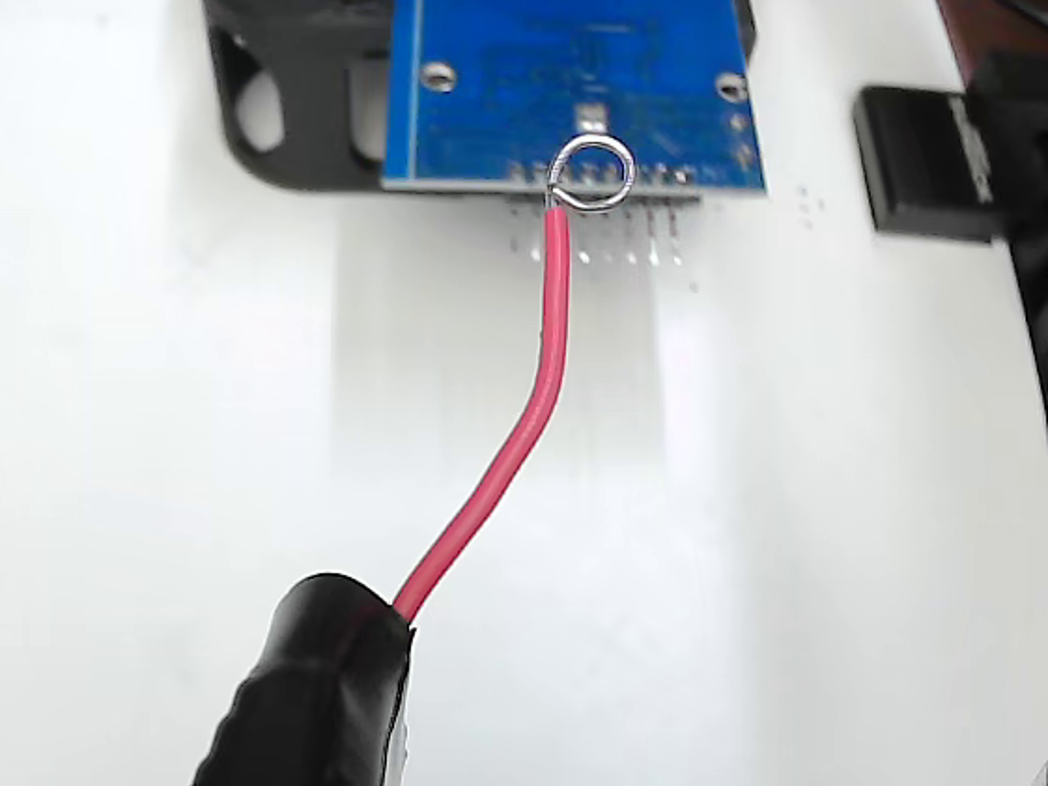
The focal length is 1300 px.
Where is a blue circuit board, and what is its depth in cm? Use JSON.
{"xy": [559, 0], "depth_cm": 32.0}
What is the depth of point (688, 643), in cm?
31.2
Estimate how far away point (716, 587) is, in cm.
32.0
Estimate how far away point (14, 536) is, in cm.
32.1
